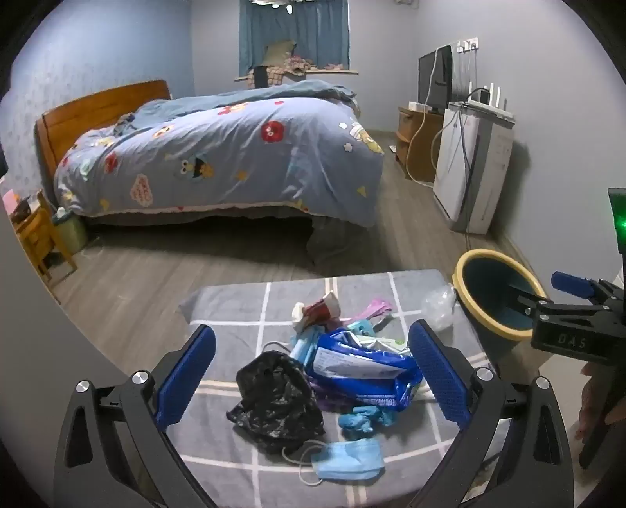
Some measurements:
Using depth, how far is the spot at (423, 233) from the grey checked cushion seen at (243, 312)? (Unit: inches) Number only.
35.1
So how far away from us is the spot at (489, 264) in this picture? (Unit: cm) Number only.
48.6
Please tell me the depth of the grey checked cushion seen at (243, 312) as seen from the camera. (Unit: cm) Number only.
41.7
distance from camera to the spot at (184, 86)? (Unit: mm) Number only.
2343
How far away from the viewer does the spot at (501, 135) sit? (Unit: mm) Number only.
688
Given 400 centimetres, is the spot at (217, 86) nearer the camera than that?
Yes
